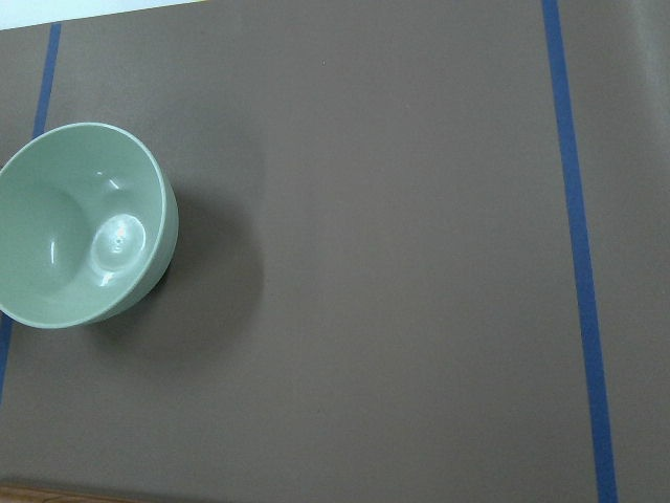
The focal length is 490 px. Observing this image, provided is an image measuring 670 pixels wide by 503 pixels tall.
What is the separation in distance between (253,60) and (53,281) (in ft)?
0.716

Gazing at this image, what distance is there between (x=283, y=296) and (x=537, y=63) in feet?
0.775

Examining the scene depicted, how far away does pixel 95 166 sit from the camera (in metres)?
0.342

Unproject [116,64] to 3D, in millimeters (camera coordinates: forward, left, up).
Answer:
(401, 181, 157)

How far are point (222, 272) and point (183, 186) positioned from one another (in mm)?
75

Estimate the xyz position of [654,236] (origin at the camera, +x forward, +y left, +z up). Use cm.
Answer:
(29.4, -19.3, 1.1)

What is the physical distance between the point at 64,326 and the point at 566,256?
12.04 inches

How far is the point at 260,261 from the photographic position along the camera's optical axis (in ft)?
1.101

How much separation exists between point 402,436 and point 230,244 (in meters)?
0.170

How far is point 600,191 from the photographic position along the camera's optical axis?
0.306 m

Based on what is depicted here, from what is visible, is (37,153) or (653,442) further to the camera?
(37,153)

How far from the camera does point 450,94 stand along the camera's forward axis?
0.341 metres

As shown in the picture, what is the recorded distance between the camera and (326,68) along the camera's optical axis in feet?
1.195

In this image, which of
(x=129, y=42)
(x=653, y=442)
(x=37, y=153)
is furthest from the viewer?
(x=129, y=42)

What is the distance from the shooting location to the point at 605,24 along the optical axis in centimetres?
33.3

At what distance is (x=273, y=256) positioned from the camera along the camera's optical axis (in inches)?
13.18

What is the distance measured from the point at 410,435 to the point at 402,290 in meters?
0.088

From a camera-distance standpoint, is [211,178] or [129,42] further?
[129,42]

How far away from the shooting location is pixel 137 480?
1.030 feet

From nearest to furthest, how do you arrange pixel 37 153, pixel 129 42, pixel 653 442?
pixel 653 442
pixel 37 153
pixel 129 42

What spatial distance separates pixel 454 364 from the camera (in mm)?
296

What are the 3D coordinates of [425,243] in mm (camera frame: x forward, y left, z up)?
(318, -59, 7)

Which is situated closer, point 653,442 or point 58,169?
point 653,442
